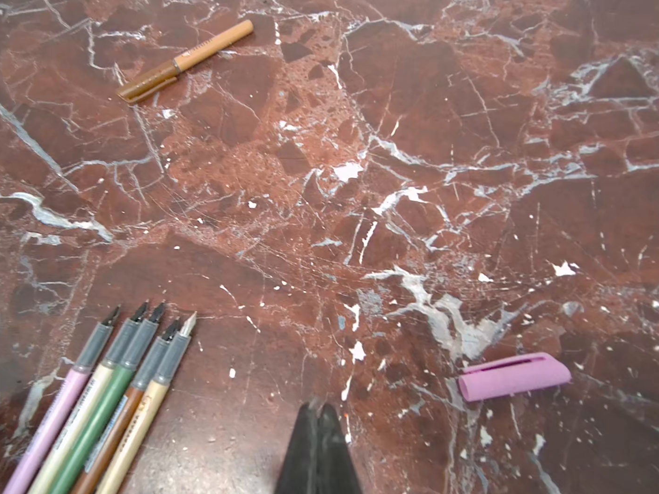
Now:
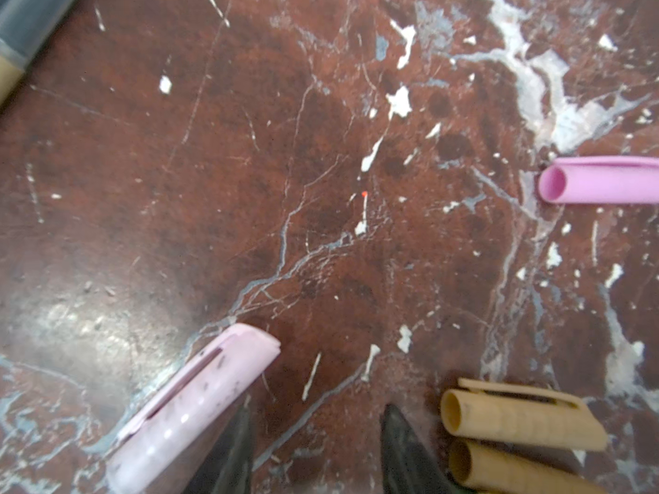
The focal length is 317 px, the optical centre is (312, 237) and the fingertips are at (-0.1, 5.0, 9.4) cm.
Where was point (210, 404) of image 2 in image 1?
out of view
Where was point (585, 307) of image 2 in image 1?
[522, 474]
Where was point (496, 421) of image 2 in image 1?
out of view
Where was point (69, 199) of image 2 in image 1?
[191, 449]
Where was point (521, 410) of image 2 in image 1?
out of view
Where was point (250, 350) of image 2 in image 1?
out of view
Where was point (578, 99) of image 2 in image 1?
[474, 320]
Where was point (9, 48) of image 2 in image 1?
[163, 378]
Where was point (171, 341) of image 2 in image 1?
out of view
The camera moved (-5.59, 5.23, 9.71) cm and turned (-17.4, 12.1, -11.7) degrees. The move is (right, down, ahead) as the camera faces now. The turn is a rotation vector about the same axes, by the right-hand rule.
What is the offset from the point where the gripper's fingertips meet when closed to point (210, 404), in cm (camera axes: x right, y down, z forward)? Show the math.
Same point in image 1: out of view, so can't triangulate
Depth ≈ 9.5 cm
Right of the camera ≈ -3.1 cm
Down from the camera ≈ 4.7 cm
Offset = (right, down, depth) - fingertips = (-3.1, 4.7, 9.5) - (-0.1, 5.0, 9.4) = (-3.0, -0.3, 0.1) cm
Would closing now pinch that exact spot? maybe
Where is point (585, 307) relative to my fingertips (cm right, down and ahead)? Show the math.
Same point in image 1: (522, 474)
Lens distortion: small
Without the rotation = (522, 474) rotated by (17.4, -12.1, 11.7) degrees = (383, 358)
Disparity in x = 383 - 585 = -202 px
Pixels from centre = 383 - 312 = 71 px
Depth = (focal length · move right - pixels from centre · move ahead) / disparity = (317 · (-5.59) - 71 · 9.71) / (-202) = (-1772.03 - 689.41) / (-202) = -2461.44 / (-202) = 12.2 cm
Right of the camera ≈ 10.6 cm
Down from the camera ≈ 2.5 cm
Offset = (right, down, depth) - fingertips = (10.6, 2.5, 12.2) - (-0.1, 5.0, 9.4) = (10.7, -2.5, 2.8) cm
Would closing now pinch that exact spot? no
